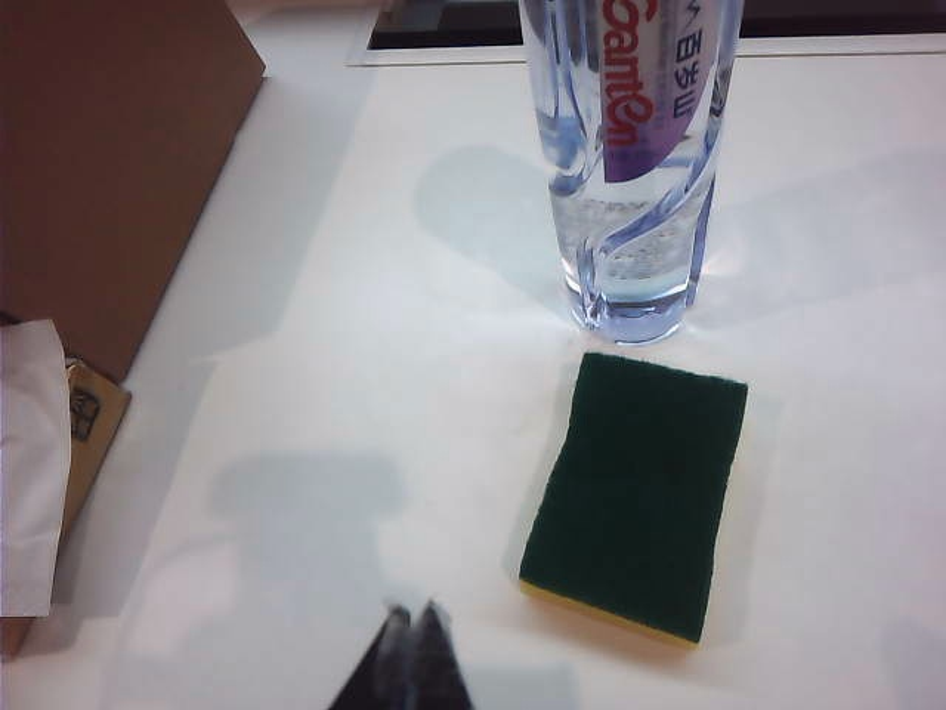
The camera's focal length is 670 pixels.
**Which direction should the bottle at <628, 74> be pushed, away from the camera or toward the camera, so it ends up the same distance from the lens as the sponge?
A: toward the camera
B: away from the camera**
B

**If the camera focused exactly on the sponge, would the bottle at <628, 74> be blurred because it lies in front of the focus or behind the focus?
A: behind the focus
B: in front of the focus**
B

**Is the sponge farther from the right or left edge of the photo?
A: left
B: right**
A

